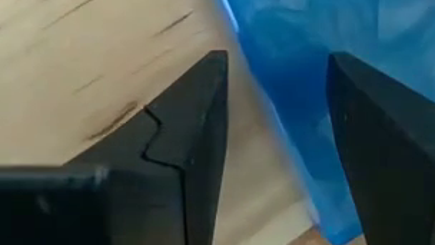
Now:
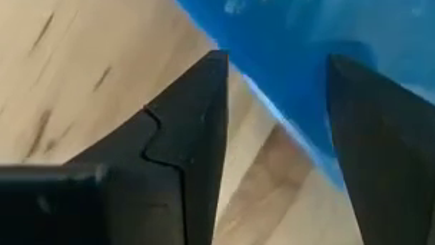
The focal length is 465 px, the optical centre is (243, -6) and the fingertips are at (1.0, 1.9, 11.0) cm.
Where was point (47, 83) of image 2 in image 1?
[149, 74]
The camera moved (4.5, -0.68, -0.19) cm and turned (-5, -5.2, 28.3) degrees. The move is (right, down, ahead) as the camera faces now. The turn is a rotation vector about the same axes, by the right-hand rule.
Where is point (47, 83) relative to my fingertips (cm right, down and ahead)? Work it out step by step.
Match in image 1: (149, 74)
Lens distortion: small
Corrected for the turn = (149, 74) rotated by (5, 5.2, -28.3) degrees = (230, 58)
Disparity in x = 230 − 47 = 183 px
Pixels from centre = 230 − 243 = -13 px
Depth = (focal length × move right − pixels from centre × move ahead) / disparity = (465 × 4.5 − (-13) × (-0.19)) / 183 = (2092.5 − 2.47) / 183 = 2090.03 / 183 = 11.4 cm
Right of the camera = (x − centre x) × depth / focal length = (47 − 243) × 11.4 / 465 = -4.8 cm
Down from the camera = (y − centre y) × depth / focal length = (83 − (-6)) × 11.4 / 465 = 2.2 cm
From the fingertips = (right, down, depth) − fingertips = (-4.8, 2.2, 11.4) − (1.0, 1.9, 11.0) = (-5.8, 0.3, 0.4) cm
Would closing now pinch that exact spot? no
